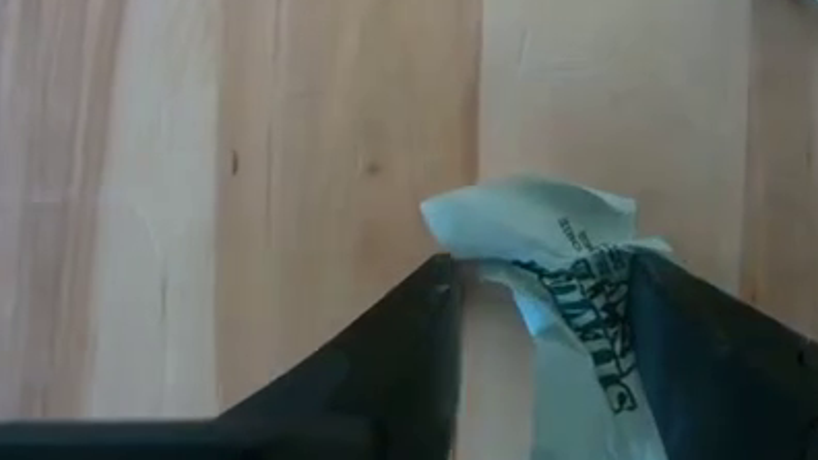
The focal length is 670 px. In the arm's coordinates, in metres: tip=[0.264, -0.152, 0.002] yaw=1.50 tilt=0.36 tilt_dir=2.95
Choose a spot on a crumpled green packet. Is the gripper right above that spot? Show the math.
Crumpled green packet: at (571, 337)
Spot straight below the gripper: (551, 283)
Offset right in the picture ≈ 0.003 m
Offset up in the picture ≈ -0.008 m
Picture right, in the arm's axes = (cos(yaw), sin(yaw)) = (cos(1.50), sin(1.50)) = (0.071, 0.997)
Picture up, in the arm's axes = (-sin(yaw), cos(yaw)) = (-0.997, 0.071)
Move = offset right × picture right + offset up × picture up = 0.003 × (0.071, 0.997) + (-0.008) × (-0.997, 0.071) = (0.008, 0.002) m
Target = tip + move = (0.264, -0.152) + (0.008, 0.002) = (0.272, -0.150) m
Length of the move = √(0.008² + 0.002²) = 0.008 m
Lined up (within 0.02 m)? 0.008 < 0.02, so yes
